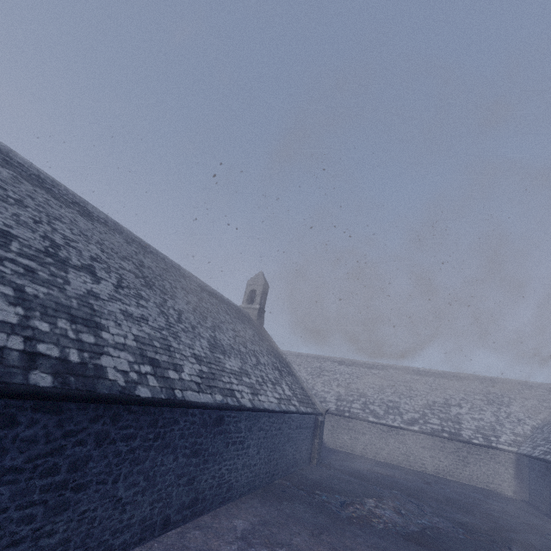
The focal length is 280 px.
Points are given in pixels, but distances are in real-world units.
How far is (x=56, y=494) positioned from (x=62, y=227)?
692 centimetres

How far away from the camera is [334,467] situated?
56.3ft

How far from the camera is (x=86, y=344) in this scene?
218 inches

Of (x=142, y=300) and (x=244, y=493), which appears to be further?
(x=244, y=493)

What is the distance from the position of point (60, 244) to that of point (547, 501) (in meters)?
27.8

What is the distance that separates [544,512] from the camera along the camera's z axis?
54.1ft

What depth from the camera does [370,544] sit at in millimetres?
8055

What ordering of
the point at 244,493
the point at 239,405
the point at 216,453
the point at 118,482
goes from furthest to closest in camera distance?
the point at 244,493 > the point at 239,405 > the point at 216,453 > the point at 118,482

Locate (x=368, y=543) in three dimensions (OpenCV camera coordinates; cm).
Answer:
(271, 786, 808)

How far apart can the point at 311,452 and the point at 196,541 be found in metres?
12.3

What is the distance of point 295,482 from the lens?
1256 cm

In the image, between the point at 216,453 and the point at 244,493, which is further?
the point at 244,493

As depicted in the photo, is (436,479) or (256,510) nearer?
(256,510)

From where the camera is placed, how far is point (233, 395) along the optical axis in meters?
9.41

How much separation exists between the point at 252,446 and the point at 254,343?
7.06 meters

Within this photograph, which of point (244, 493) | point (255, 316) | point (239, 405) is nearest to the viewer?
point (239, 405)

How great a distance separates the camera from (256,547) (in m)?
6.75

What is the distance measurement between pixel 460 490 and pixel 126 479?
21.9 metres

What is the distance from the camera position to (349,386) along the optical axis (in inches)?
1161

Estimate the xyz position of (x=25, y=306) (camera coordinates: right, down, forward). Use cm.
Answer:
(-451, 55, 497)

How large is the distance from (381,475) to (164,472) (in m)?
16.7

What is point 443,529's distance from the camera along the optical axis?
10477 mm

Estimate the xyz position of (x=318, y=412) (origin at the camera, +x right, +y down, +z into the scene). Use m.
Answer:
(2.75, 8.86, 17.78)
